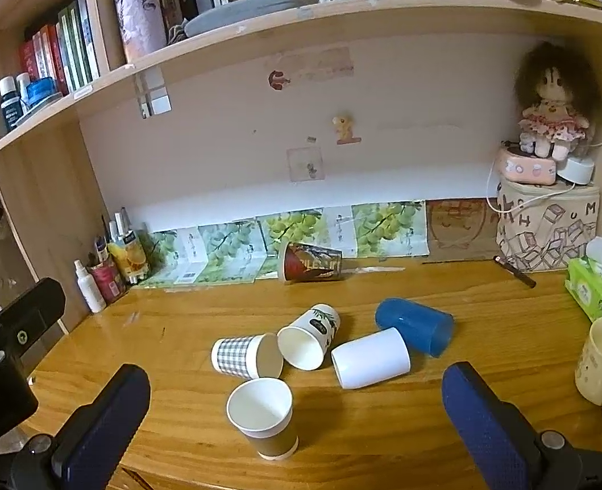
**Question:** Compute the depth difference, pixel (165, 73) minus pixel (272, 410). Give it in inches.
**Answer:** 6.0 inches

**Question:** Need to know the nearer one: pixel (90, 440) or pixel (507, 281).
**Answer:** pixel (90, 440)

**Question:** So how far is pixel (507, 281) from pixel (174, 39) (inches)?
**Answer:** 26.0 inches

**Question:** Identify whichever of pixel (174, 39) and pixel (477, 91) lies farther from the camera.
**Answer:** pixel (477, 91)

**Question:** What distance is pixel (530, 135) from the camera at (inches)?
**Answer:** 20.1 inches

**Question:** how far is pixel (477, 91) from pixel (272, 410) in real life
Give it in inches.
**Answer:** 24.8 inches

